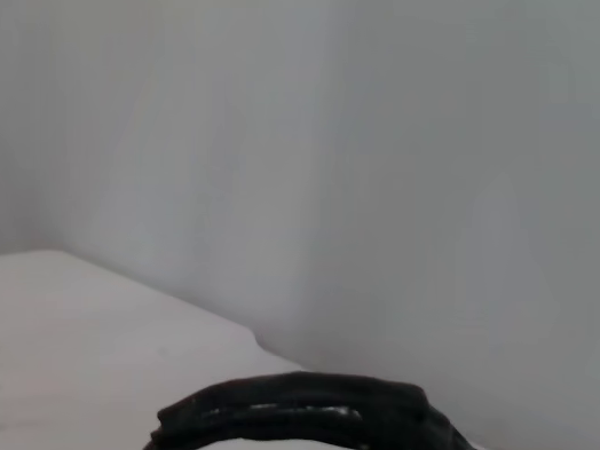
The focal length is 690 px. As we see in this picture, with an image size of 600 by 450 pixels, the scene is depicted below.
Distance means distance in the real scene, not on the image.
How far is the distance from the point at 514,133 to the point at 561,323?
0.427 ft

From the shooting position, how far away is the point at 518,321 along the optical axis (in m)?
0.48

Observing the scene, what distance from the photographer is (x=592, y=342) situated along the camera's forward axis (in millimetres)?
440

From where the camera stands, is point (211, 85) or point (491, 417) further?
point (211, 85)

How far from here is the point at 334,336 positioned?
0.61m

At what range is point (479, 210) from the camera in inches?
19.46

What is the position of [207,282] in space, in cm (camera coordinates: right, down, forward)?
(-9.7, 6.0, 73.5)

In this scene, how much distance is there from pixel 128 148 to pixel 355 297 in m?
0.36

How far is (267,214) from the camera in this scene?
658 mm

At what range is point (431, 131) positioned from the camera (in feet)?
1.70

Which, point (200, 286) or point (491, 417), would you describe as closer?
point (491, 417)

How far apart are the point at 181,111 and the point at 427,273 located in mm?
337

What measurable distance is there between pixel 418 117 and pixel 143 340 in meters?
0.32

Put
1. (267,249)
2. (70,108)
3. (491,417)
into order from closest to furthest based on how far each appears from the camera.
1. (491,417)
2. (267,249)
3. (70,108)

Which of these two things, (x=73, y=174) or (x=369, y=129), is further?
(x=73, y=174)

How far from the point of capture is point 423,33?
509 millimetres

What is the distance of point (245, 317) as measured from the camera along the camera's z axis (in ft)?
2.27

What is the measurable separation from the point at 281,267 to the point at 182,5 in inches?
11.23

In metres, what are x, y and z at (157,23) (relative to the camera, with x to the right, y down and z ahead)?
(-0.150, -0.213, 0.738)

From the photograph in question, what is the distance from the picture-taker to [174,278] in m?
0.78

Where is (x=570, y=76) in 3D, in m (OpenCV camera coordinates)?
(0.170, -0.094, 0.430)

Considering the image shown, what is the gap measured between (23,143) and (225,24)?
0.45m

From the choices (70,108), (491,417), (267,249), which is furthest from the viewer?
(70,108)
